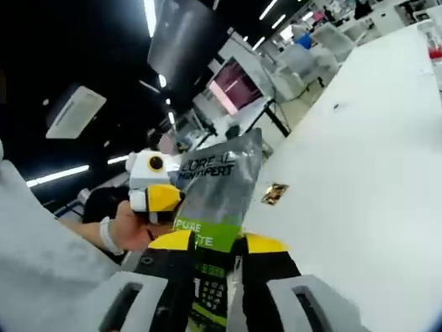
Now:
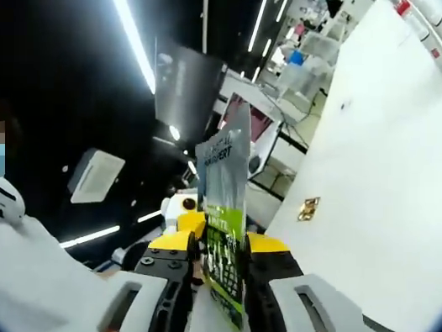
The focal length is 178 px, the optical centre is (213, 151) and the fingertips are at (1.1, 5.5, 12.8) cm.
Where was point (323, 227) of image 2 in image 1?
[287, 213]
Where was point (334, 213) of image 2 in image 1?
[300, 203]
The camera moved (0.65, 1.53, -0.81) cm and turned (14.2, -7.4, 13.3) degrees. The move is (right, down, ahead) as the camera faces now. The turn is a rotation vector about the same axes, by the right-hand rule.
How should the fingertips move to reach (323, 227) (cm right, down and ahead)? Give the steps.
Match in image 1: (287, 213)
Lens distortion: too large to triangulate
Depth ≈ 27.0 cm
Right of the camera ≈ 21.1 cm
Down from the camera ≈ 14.4 cm
Offset = (right, down, depth) − fingertips = (21.1, 14.4, 27.0) − (1.1, 5.5, 12.8) = (20.0, 8.9, 14.2) cm
Would the fingertips close on that exact spot? no
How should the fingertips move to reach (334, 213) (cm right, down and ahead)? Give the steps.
Match in image 1: (300, 203)
Lens distortion: too large to triangulate
Depth ≈ 26.4 cm
Right of the camera ≈ 22.9 cm
Down from the camera ≈ 11.5 cm
Offset = (right, down, depth) − fingertips = (22.9, 11.5, 26.4) − (1.1, 5.5, 12.8) = (21.8, 6.0, 13.6) cm
Would the fingertips close on that exact spot? no
